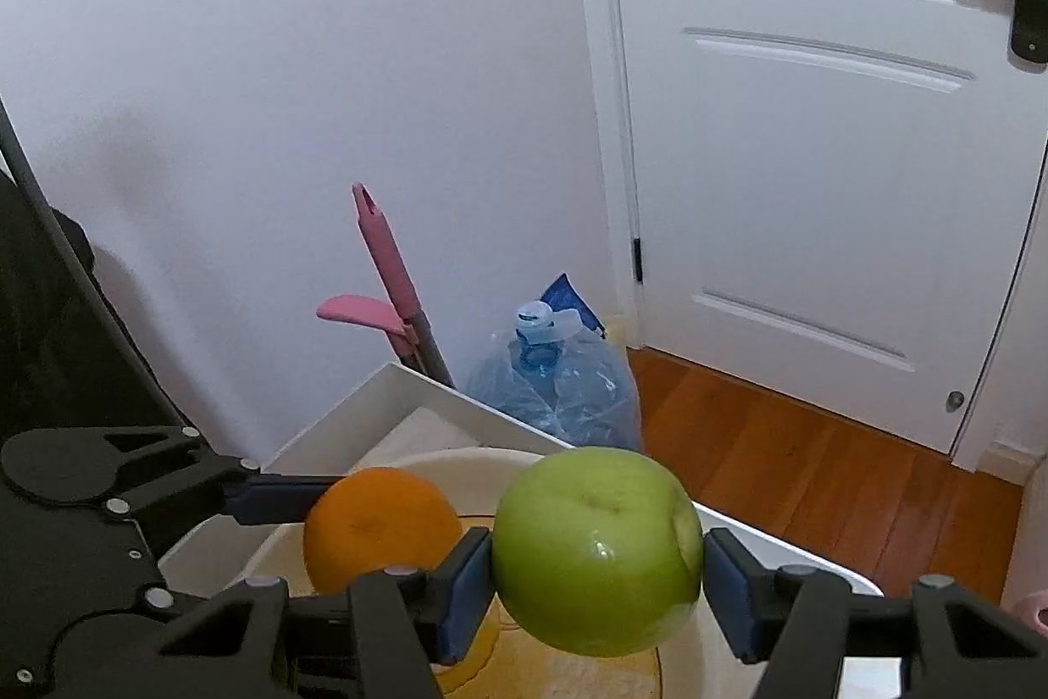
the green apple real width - 4.3 centimetres
